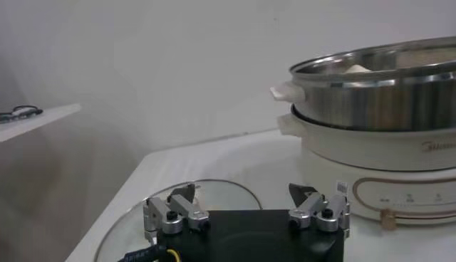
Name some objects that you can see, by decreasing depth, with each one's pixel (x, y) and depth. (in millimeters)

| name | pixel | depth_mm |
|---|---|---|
| black cable | [32, 110] | 554 |
| white food piece | [355, 68] | 433 |
| white shelf | [8, 131] | 430 |
| glass pot lid | [127, 235] | 411 |
| white electric cooker | [376, 127] | 277 |

